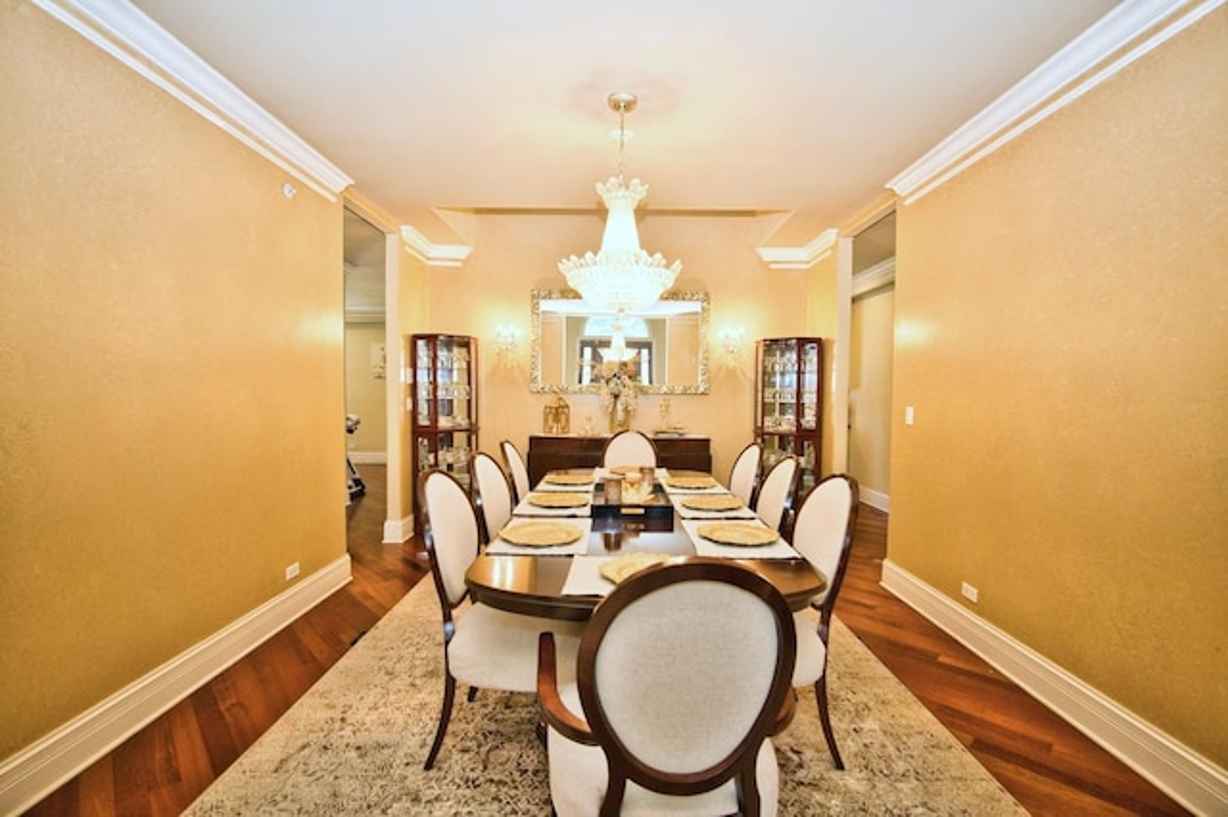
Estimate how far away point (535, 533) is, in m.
1.93
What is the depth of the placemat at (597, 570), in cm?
154.7
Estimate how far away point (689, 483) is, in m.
3.03
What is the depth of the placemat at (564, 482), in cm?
295.5
